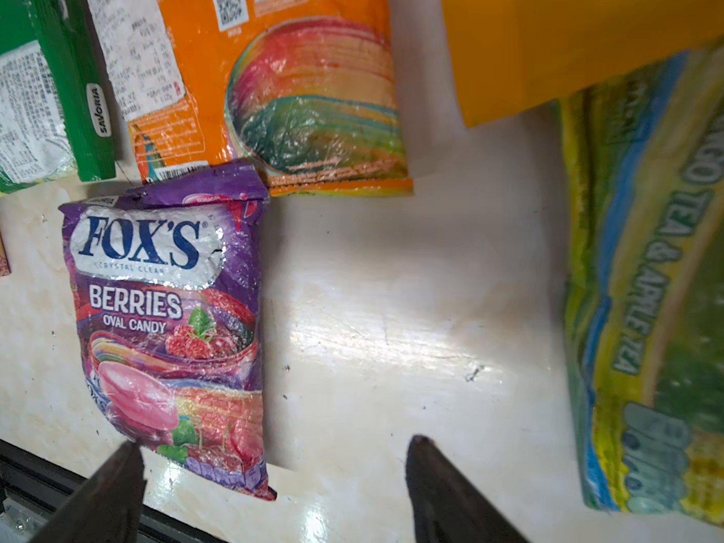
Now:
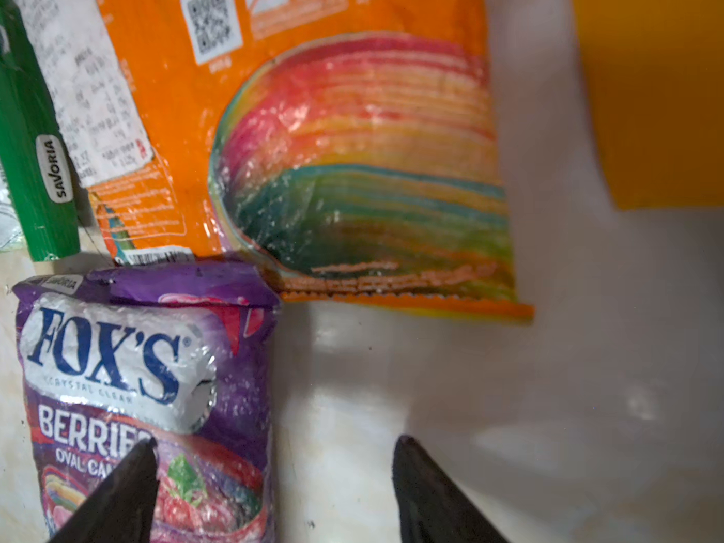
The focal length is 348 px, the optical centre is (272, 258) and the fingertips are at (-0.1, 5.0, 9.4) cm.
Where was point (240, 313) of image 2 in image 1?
[241, 204]
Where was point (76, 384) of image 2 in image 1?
[120, 265]
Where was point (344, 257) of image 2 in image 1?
[309, 157]
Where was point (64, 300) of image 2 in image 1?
[107, 210]
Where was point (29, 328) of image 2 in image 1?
[78, 233]
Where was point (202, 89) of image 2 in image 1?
[222, 47]
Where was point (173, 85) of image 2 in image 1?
[203, 44]
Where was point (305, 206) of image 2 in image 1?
[284, 124]
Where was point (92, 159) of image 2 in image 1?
[138, 97]
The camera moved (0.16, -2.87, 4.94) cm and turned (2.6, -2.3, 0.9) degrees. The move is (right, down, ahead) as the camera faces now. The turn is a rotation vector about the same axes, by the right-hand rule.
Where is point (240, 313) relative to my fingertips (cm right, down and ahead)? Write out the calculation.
In image 1: (241, 204)
Lens distortion: small, but non-square pixels can throw off triangulation
Depth ≈ 9.7 cm
Right of the camera = (x - centre x) · depth / focal length = (240 - 272) · 9.7 / 348 = -0.9 cm
Down from the camera = (y - centre y) · depth / focal length = (313 - 258) · 9.7 / 348 = 1.5 cm
Offset = (right, down, depth) - fingertips = (-0.9, 1.5, 9.7) - (-0.1, 5.0, 9.4) = (-0.8, -3.5, 0.3) cm
Between the fingers? no
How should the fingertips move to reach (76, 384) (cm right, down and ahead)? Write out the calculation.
In image 1: (120, 265)
Lens distortion: small
Corrected for the turn = (120, 265) rotated by (-2.6, 2.3, -0.9) degrees = (136, 283)
Shift in y = 283 - 384 = -101 px
Pixels from centre = 283 - 258 = 25 px
Depth = (focal length · move down - pixels from centre · move ahead) / shift = (348 · (-2.87) - 25 · 4.94) / (-101) = (-998.76 - 123.5) / (-101) = -1122.26 / (-101) = 11.1 cm
Right of the camera ≈ -6.2 cm
Down from the camera ≈ 3.8 cm
Offset = (right, down, depth) - fingertips = (-6.2, 3.8, 11.1) - (-0.1, 5.0, 9.4) = (-6.1, -1.2, 1.7) cm
Between the fingers? no
